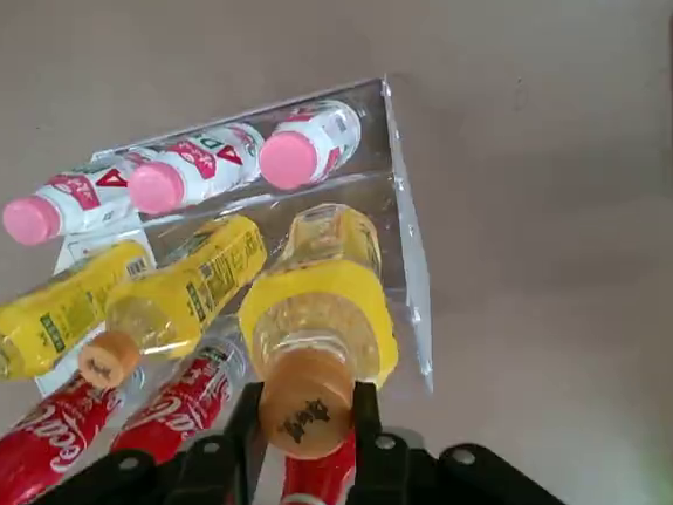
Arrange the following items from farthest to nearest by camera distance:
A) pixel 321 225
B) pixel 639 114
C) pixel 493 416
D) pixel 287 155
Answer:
pixel 493 416
pixel 639 114
pixel 287 155
pixel 321 225

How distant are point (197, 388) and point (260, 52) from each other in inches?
13.78

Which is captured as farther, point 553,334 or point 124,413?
point 553,334

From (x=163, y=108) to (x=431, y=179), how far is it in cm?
32.0

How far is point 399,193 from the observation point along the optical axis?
36.8 centimetres

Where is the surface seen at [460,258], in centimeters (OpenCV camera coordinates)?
(14.4, 0.7, 52.6)

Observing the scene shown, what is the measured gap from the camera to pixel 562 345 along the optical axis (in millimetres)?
542

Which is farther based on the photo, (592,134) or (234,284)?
(592,134)

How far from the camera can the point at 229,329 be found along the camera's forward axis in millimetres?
394

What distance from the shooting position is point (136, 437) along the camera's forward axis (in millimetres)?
283

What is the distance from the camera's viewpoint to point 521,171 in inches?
18.89

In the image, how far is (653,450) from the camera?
57.2 centimetres

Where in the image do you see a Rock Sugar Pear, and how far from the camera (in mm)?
[311,311], 165 mm

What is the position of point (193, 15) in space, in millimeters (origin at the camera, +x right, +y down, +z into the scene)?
(-154, -256, 482)

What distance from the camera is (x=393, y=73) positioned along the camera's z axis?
1.532 feet

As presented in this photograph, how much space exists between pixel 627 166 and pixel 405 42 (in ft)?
0.86

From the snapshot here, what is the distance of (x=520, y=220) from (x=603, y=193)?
87 millimetres

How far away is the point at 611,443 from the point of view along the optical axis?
579mm
